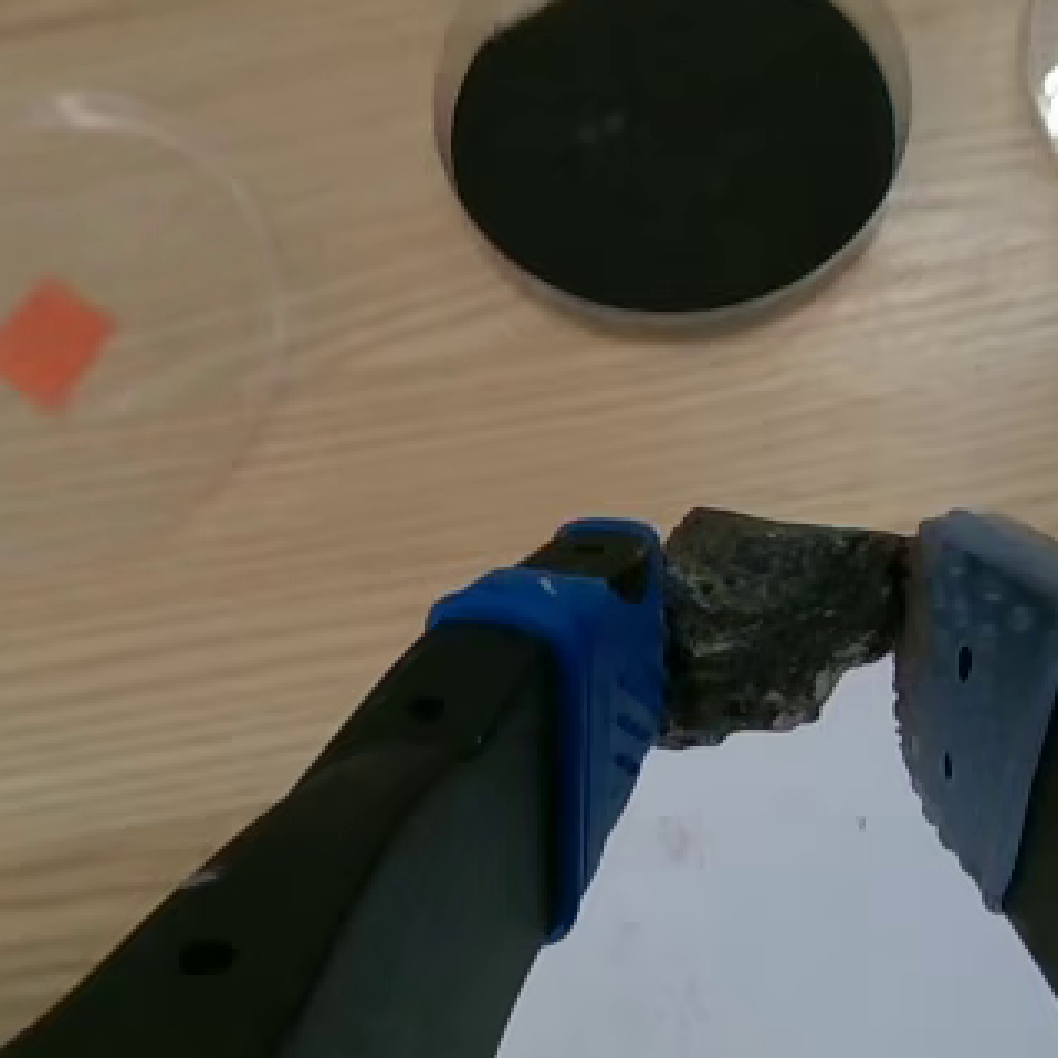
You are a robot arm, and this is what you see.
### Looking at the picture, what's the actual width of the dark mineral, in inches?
Approximately 1 inch

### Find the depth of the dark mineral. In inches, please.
Approximately 5 inches

